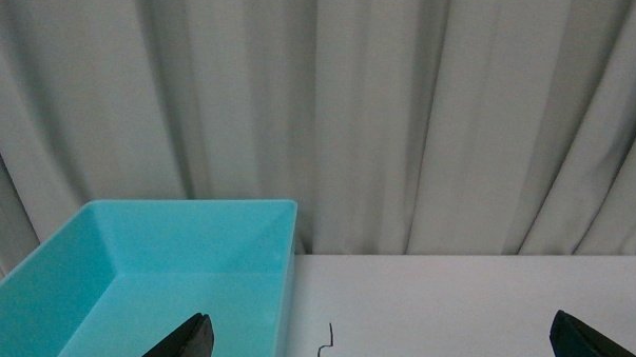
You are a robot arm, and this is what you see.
move needed by the fingertips to reach the thin dark squiggle at column 329, row 322, gripper frame
Use mm. Answer: 17mm to the left, 247mm down, 266mm forward
